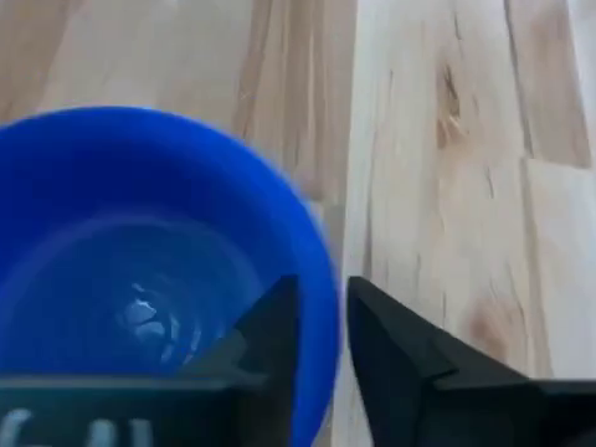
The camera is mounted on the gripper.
- Is the purple mini bowl at (x=106, y=286) less than 8 centimeters from the camera?
- No
- The spot at (x=404, y=217) is how far from the camera? In cm, please. Tell me briefly.
- Looks like 15.7 centimeters.
- I need the actual distance from the spot at (x=527, y=143) to the purple mini bowl at (x=106, y=286), not the on-screen one. In cm, please. Tell me briefly.
- Somewhere around 17.7 centimeters.
- Tell me the distance from the camera to the spot at (x=178, y=221). In cm, please. Tell me briefly.
- 12.6 centimeters from the camera.
- Report the depth value at the spot at (x=379, y=55). In cm, please. Tell me briefly.
- 17.6 centimeters.
- Estimate the distance between the camera and the spot at (x=527, y=143). In cm, please. Tell me briefly.
- Its depth is about 17.7 centimeters.
- In terms of distance from the camera, does the spot at (x=412, y=283) exceed the spot at (x=417, y=24)?
- No
